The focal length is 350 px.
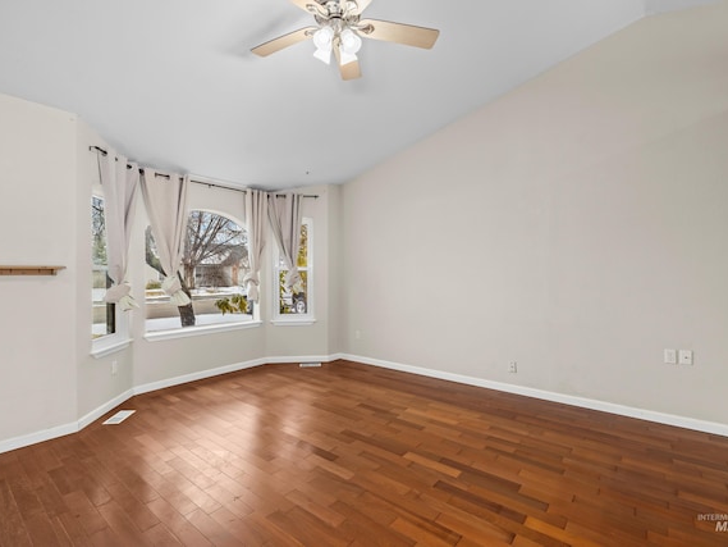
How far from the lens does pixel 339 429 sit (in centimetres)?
304

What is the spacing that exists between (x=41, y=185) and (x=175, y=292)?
1771 millimetres

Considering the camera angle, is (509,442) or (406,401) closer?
(509,442)

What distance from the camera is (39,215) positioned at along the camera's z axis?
2.75 meters

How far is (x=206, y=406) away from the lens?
11.6 feet

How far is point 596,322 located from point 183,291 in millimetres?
4661

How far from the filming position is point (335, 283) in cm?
543

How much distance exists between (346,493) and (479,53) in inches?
146

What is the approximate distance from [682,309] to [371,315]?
3372mm

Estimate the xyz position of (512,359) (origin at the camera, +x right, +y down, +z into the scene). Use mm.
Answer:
(1644, 954, 3986)

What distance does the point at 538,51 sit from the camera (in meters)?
3.41

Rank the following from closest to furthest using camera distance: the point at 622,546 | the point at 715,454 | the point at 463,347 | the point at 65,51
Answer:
the point at 622,546, the point at 65,51, the point at 715,454, the point at 463,347

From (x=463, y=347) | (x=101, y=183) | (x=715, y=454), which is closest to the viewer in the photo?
(x=715, y=454)

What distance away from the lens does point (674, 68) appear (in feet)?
10.4

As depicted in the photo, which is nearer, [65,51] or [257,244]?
[65,51]

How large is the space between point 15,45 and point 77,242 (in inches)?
56.3

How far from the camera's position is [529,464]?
8.24ft

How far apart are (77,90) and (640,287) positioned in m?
4.99

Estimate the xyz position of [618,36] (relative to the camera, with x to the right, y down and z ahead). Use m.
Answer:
(2.35, -2.19, 3.35)

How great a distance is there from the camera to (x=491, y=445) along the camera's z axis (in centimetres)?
279

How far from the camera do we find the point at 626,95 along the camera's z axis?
3.36 meters

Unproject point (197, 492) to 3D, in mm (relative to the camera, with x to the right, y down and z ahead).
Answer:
(-1021, 1340, 2137)

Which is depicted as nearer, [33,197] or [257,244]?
[33,197]
